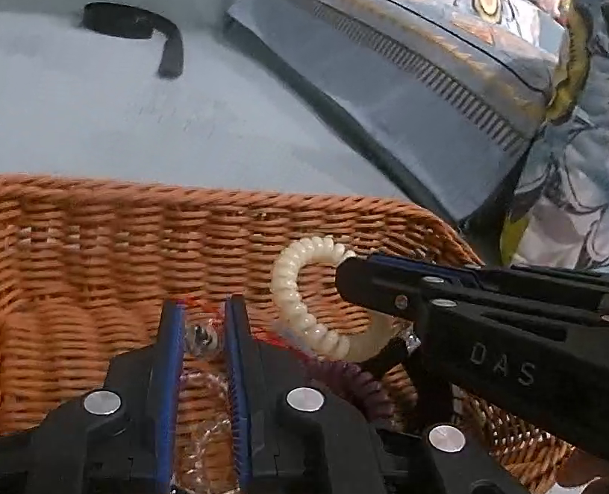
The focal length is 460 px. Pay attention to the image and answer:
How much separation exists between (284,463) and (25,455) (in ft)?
0.14

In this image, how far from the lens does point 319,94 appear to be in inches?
27.09

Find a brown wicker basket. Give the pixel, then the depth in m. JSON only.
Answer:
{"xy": [72, 258], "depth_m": 0.200}

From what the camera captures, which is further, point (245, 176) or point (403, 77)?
point (403, 77)

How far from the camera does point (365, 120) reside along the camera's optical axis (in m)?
0.60

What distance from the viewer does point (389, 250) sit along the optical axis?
29.6cm

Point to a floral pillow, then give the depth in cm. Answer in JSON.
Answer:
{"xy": [587, 153], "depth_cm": 37.0}

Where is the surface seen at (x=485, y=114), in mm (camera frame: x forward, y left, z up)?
(493, -217, 146)

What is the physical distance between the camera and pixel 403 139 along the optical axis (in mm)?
562

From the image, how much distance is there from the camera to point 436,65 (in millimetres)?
546

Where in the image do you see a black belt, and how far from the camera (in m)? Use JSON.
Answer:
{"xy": [130, 27], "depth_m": 0.711}

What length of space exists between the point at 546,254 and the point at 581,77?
6.76 inches

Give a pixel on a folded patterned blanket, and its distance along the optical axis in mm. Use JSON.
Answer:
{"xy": [393, 42], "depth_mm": 600}

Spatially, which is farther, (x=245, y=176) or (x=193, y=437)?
(x=245, y=176)

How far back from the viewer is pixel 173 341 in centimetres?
9.9

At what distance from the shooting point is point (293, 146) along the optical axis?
1.657ft

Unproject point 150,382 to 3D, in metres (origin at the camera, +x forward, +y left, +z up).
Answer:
(0.085, 0.029, -0.028)

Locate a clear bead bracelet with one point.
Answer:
(206, 444)

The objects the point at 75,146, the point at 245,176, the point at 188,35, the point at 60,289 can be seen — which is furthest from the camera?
the point at 188,35

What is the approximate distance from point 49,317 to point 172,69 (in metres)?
0.48

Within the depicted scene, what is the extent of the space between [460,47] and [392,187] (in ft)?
0.69

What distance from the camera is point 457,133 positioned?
51.2 cm
